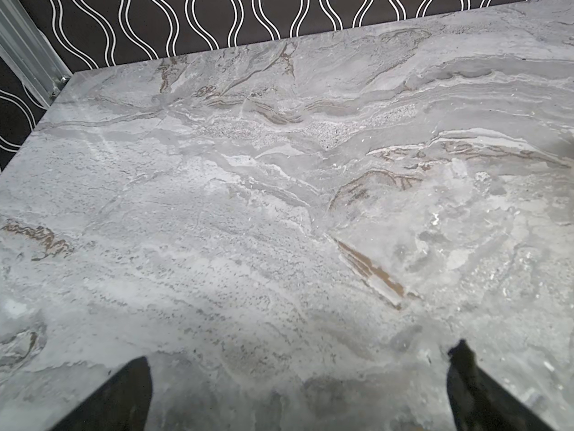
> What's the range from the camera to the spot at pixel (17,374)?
In camera coordinates, the spot at pixel (17,374) has a depth of 17.6 centimetres.
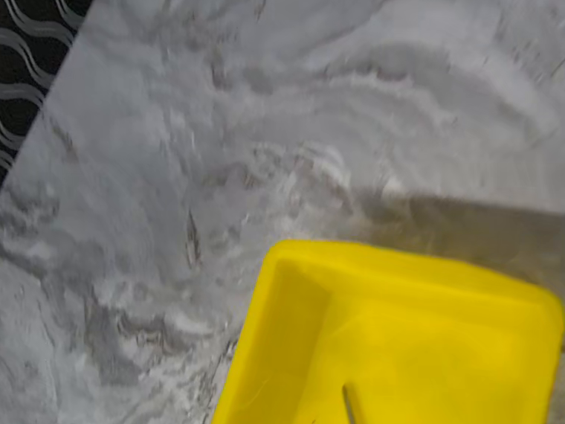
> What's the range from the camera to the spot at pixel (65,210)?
In camera coordinates, the spot at pixel (65,210) has a depth of 58.3 centimetres.
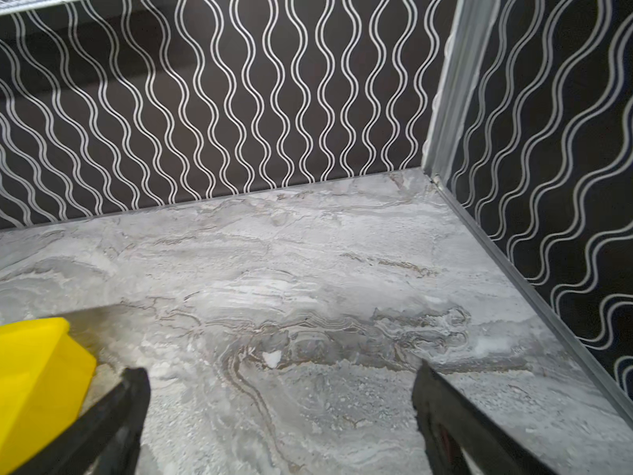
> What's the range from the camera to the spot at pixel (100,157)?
In camera coordinates, the spot at pixel (100,157) has a depth of 46.9 centimetres.
